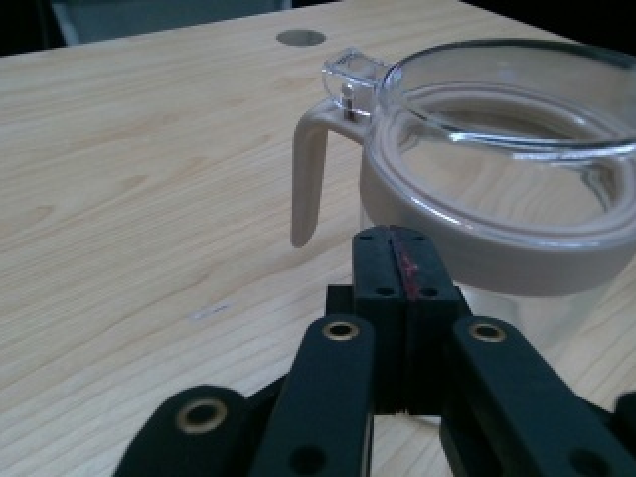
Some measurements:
| depth to pixel column 211, row 66 | 37.9 cm. |
| depth of pixel column 72, row 340 | 18.1 cm. |
| pixel column 245, row 315 depth (from camera) | 19.0 cm. |
| camera proximity pixel column 122, row 58 vs pixel column 203, row 342 | Pixel column 203, row 342. |
| pixel column 116, row 422 camera distance | 15.7 cm. |
| viewer distance to pixel column 293, row 348 | 17.7 cm. |
| 3D distance between pixel column 122, row 58 and pixel column 293, row 348 | 33.5 cm. |
